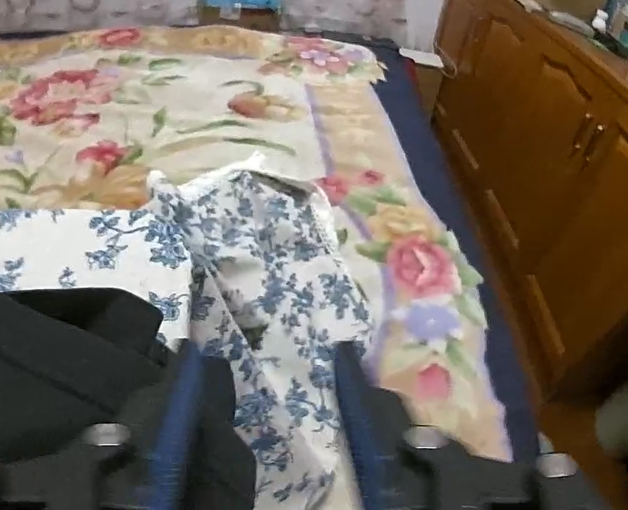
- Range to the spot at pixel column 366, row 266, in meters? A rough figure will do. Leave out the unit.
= 0.61
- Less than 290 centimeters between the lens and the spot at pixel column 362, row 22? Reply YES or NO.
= YES.
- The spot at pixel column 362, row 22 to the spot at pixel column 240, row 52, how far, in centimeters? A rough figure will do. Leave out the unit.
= 89
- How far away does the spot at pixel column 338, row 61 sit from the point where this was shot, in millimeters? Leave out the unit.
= 1092
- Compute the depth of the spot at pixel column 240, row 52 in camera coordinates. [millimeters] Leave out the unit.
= 1045
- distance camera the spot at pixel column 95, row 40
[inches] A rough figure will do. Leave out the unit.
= 40
